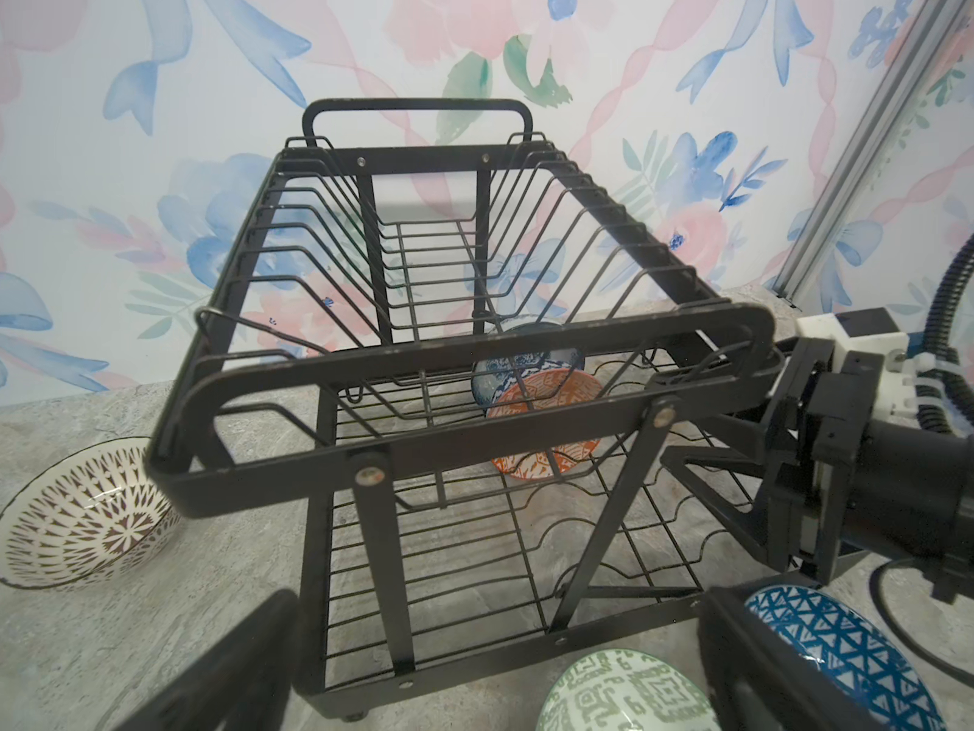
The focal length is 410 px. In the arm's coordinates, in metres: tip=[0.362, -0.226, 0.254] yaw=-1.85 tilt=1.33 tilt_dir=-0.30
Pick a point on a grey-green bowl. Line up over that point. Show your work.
Grey-green bowl: at (627, 695)
Spot straight below the gripper: below the picture
Offset right in the picture ≈ 0.097 m
Offset up in the picture ≈ 0.036 m
Picture right, in the arm's axes = (cos(yaw), sin(yaw)) = (cos(-1.85), sin(-1.85)) = (-0.276, -0.961)
Picture up, in the arm's axes = (-sin(yaw), cos(yaw)) = (0.961, -0.276)
Move = offset right × picture right + offset up × picture up = 0.097 × (-0.276, -0.961) + 0.036 × (0.961, -0.276) = (0.008, -0.103) m
Target = tip + move = (0.362, -0.226) + (0.008, -0.103) = (0.370, -0.329) m
Length of the move = √(0.008² + (-0.103)²) = 0.103 m
Already lined up (within 0.02 m)? 0.103 ≥ 0.02, so no
